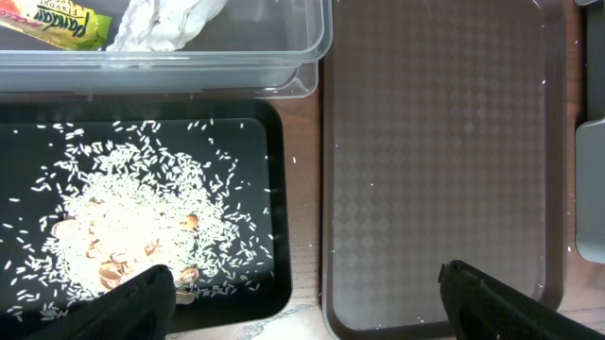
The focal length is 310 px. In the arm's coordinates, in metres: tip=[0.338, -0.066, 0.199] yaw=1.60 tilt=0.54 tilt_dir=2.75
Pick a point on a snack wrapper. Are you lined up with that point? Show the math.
Snack wrapper: at (58, 22)
Where the gripper would land: (253, 213)
Gap right in the picture ≈ -0.158 m
Gap up in the picture ≈ 0.157 m
Picture right, in the arm's axes = (cos(yaw), sin(yaw)) = (cos(1.60), sin(1.60)) = (-0.029, 1.000)
Picture up, in the arm's axes = (-sin(yaw), cos(yaw)) = (-1.000, -0.029)
Move = gap right × picture right + gap up × picture up = -0.158 × (-0.029, 1.000) + 0.157 × (-1.000, -0.029) = (-0.152, -0.163) m
Target = tip + move = (0.338, -0.066) + (-0.152, -0.163) = (0.186, -0.229) m
Length of the move = √((-0.152)² + (-0.163)²) = 0.223 m
Lined up (within 0.02 m)? 0.223 ≥ 0.02, so no
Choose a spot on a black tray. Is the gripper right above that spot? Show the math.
Black tray: at (252, 143)
Where the gripper would land: (253, 213)
Gap right in the picture ≈ -0.001 m
Gap up in the picture ≈ 0.067 m
Picture right, in the arm's axes = (cos(yaw), sin(yaw)) = (cos(1.60), sin(1.60)) = (-0.029, 1.000)
Picture up, in the arm's axes = (-sin(yaw), cos(yaw)) = (-1.000, -0.029)
Move = gap right × picture right + gap up × picture up = -0.001 × (-0.029, 1.000) + 0.067 × (-1.000, -0.029) = (-0.067, -0.003) m
Target = tip + move = (0.338, -0.066) + (-0.067, -0.003) = (0.271, -0.069) m
Length of the move = √((-0.067)² + (-0.003)²) = 0.067 m
Lined up (within 0.02 m)? 0.067 ≥ 0.02, so no
